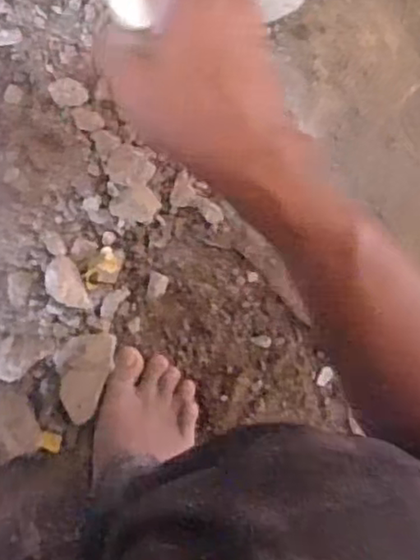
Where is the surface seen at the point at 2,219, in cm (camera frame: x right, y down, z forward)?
(-19.2, -5.6, 56.5)

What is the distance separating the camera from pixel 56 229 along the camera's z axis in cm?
57.9

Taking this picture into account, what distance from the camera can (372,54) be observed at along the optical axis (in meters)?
0.590

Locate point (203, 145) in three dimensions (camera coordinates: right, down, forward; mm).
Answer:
(-3, -61, 281)

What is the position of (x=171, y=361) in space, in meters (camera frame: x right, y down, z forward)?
(-0.040, 0.078, 0.640)

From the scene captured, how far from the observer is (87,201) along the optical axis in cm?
56.8

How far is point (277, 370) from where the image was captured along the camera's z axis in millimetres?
655

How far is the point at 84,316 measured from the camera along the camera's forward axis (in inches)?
23.56

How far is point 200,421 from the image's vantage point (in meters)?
0.664

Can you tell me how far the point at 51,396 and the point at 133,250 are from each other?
0.521 feet

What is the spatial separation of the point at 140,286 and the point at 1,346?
0.465ft

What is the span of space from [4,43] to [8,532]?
17.30 inches

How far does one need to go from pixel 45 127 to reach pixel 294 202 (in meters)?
0.335

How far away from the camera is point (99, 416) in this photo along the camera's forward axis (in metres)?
0.618

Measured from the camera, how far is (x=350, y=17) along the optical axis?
578 mm

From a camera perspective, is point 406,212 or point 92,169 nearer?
point 92,169

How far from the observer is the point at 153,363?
0.629 meters

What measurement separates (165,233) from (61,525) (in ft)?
0.932

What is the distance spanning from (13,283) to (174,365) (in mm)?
178
